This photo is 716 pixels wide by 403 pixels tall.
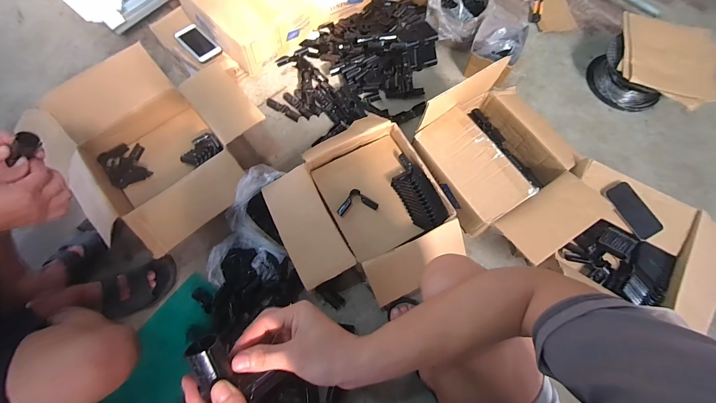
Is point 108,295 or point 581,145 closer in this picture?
point 108,295

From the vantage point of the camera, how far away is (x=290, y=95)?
1.045m

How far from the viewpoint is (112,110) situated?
0.891 metres

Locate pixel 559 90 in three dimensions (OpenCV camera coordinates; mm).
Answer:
(682, -376, 1053)

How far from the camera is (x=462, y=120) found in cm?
81.8

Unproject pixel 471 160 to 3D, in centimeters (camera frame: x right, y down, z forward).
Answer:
(28.9, -10.3, 79.2)

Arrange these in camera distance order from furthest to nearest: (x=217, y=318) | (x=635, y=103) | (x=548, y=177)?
(x=635, y=103), (x=548, y=177), (x=217, y=318)

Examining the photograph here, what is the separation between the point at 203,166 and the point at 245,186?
0.110m

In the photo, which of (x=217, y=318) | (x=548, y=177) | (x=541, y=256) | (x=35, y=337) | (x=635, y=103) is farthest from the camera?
(x=635, y=103)

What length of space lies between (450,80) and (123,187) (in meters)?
1.079

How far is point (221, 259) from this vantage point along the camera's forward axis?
0.833m

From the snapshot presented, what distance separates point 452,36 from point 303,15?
0.508m

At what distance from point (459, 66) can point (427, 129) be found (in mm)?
414

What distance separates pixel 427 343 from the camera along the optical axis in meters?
0.335

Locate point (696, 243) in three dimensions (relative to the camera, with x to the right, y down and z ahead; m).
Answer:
(0.808, 0.100, 0.744)

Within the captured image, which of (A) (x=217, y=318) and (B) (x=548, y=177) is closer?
(A) (x=217, y=318)

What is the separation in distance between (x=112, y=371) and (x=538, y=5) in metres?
1.616

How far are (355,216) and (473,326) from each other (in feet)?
1.679

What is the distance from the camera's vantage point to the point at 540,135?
0.871 m

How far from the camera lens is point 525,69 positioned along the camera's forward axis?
1.116 meters

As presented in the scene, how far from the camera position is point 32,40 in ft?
3.726

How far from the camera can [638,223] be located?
778 mm

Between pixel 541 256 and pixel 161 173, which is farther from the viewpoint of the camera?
pixel 161 173
